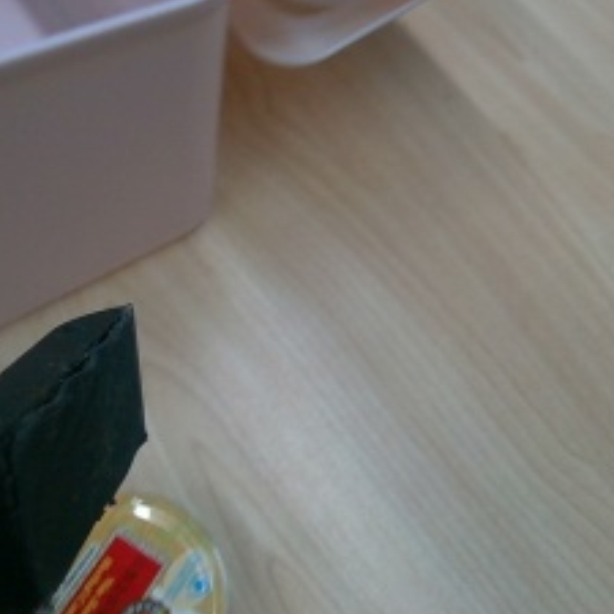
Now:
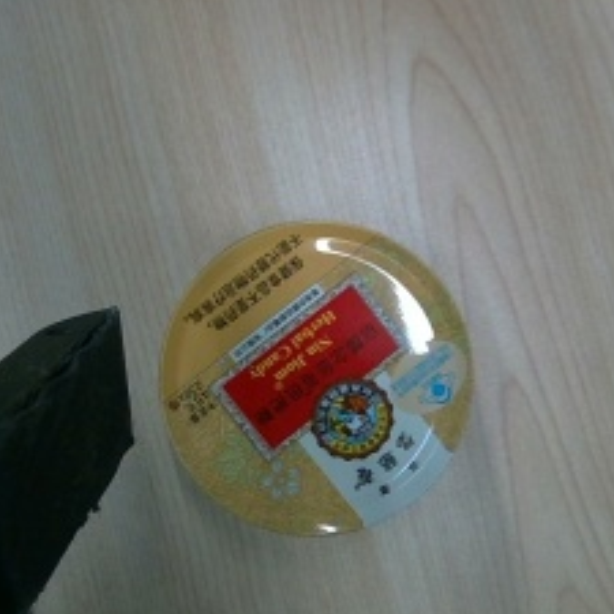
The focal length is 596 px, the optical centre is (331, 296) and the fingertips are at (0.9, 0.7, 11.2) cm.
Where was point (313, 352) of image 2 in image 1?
[102, 592]
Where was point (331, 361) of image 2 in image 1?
[116, 594]
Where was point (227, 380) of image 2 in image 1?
out of view
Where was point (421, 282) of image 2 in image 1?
[167, 513]
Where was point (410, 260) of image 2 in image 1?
[156, 500]
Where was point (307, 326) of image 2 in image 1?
[93, 574]
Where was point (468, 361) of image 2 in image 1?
[213, 556]
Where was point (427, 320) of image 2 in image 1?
[178, 537]
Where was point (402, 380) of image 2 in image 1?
[171, 588]
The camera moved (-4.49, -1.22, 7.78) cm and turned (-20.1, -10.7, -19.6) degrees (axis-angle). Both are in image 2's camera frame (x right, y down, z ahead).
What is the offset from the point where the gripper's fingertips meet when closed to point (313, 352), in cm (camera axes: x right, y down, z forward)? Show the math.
In image 1: (102, 592)
Lens distortion: small
With the camera's turn undone = (102, 592) rotated by (20.1, 10.7, 19.6) degrees = (194, 294)
Shift in x = 194 - 313 = -119 px
Pixels from centre = 194 - 331 = -137 px
Depth = (focal length · move right - pixels from centre · move ahead) / shift = (596 · (-4.49) - (-137) · 7.78) / (-119) = (-2676.04 - (-1065.86)) / (-119) = -1610.18 / (-119) = 13.5 cm
Right of the camera = (x - centre x) · depth / focal length = (313 - 331) · 13.5 / 596 = -0.4 cm
Down from the camera = (y - centre y) · depth / focal length = (352 - 296) · 13.5 / 596 = 1.3 cm
Offset = (right, down, depth) - fingertips = (-0.4, 1.3, 13.5) - (0.9, 0.7, 11.2) = (-1.3, 0.6, 2.3) cm
Would the fingertips close on that exact spot? no
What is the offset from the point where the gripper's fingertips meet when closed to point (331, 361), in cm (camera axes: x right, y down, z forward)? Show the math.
In image 1: (116, 594)
Lens distortion: small
With the camera's turn undone = (116, 594) rotated by (20.1, 10.7, 19.6) degrees = (204, 300)
Shift in x = 204 - 331 = -127 px
Pixels from centre = 204 - 331 = -127 px
Depth = (focal length · move right - pixels from centre · move ahead) / shift = (596 · (-4.49) - (-127) · 7.78) / (-127) = (-2676.04 - (-988.06)) / (-127) = -1687.98 / (-127) = 13.3 cm
Right of the camera = (x - centre x) · depth / focal length = (331 - 331) · 13.3 / 596 = 0.0 cm
Down from the camera = (y - centre y) · depth / focal length = (361 - 296) · 13.3 / 596 = 1.5 cm
Offset = (right, down, depth) - fingertips = (0.0, 1.5, 13.3) - (0.9, 0.7, 11.2) = (-0.9, 0.8, 2.1) cm
Would the fingertips close on that exact spot? no
